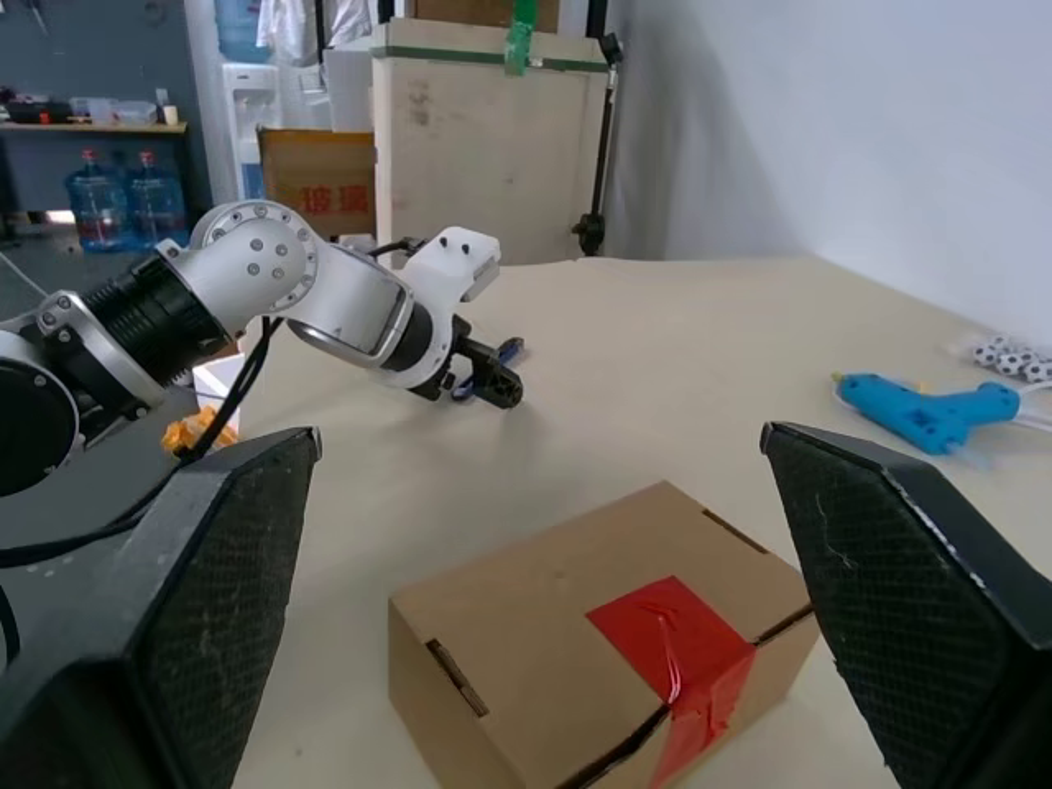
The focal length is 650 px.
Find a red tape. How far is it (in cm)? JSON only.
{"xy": [696, 661], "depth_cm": 21.6}
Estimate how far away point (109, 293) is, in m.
0.294
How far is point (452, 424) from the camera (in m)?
0.465
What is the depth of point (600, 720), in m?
0.194
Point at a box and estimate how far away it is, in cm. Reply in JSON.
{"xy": [604, 650], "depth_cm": 21.8}
